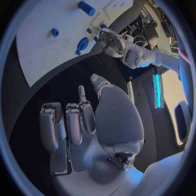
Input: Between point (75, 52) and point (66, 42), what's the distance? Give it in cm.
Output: 10.3cm
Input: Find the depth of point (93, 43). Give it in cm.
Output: 29.1cm
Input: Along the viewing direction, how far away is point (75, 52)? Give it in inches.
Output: 8.9in
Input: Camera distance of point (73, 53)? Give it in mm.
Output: 222mm
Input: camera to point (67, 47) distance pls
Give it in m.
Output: 0.150m
